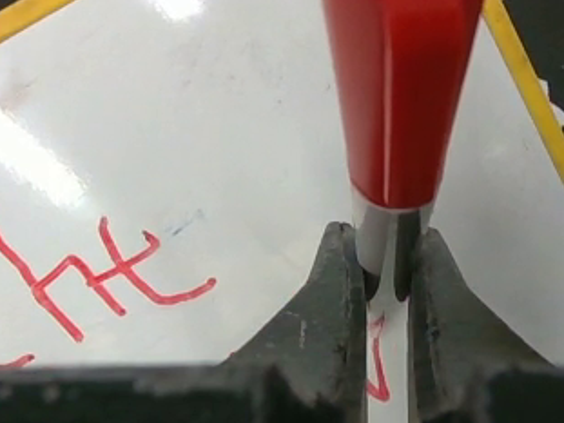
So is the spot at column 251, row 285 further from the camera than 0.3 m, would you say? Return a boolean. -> false
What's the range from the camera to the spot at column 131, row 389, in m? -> 0.037 m
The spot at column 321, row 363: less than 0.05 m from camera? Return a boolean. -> false
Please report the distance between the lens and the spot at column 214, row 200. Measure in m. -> 0.186 m
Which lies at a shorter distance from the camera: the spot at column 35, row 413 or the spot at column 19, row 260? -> the spot at column 35, row 413
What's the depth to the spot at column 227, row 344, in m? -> 0.200 m
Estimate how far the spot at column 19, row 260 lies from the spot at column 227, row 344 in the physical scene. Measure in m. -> 0.057 m
